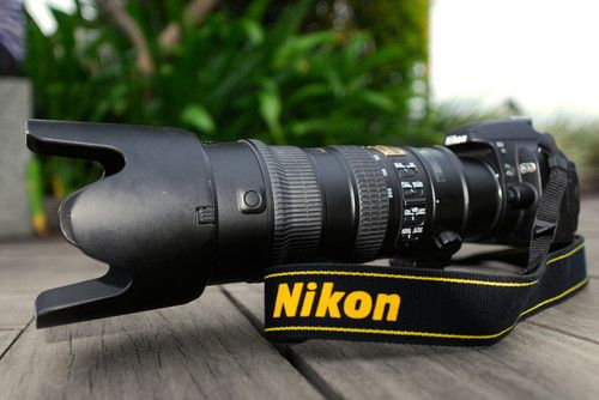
Estimate the camera's range to the camera. I need it in inches. Roughly is fine. Answer in JSON. -> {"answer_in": 23}
the camera and the camera strap located at (429, 289) more than 10 inches apart? Answer in JSON. -> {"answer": true}
Judging from the image, how far is the camera strap located at (429, 289) from the zoom ring located at (292, 202), in inches? Roughly is fine. Answer in JSON. -> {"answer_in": 4}
Is the zoom ring located at (292, 202) more distant from the camera than 51 inches? Answer in JSON. -> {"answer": false}
